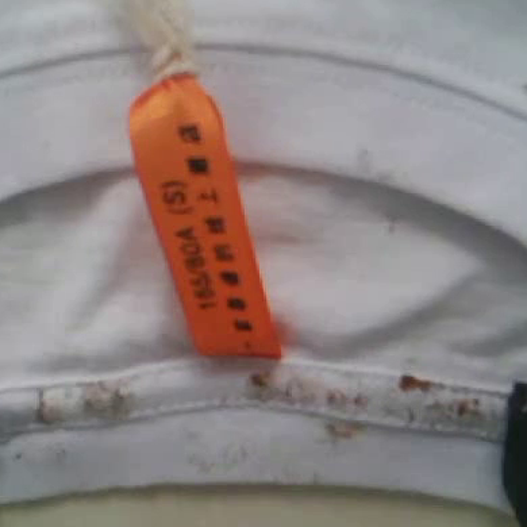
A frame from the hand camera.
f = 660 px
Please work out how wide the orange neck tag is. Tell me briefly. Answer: About 1.2 cm.
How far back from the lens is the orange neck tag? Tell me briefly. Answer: 9.4 cm from the camera.
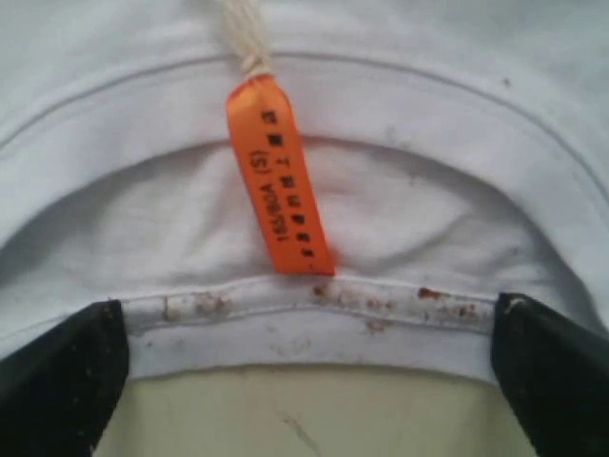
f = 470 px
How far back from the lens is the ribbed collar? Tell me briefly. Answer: 12.1 cm from the camera.
